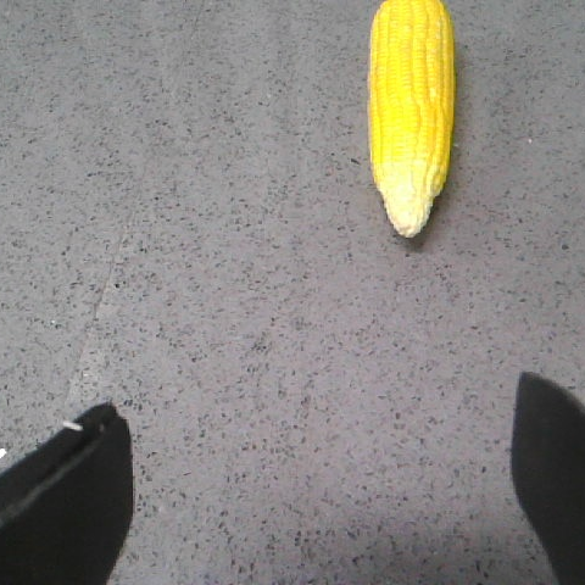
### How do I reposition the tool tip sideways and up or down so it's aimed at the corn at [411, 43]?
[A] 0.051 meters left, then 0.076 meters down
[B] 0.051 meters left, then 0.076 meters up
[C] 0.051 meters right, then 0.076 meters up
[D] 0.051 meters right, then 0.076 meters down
C

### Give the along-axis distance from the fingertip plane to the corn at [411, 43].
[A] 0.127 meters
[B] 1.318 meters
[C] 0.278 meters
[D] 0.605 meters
C

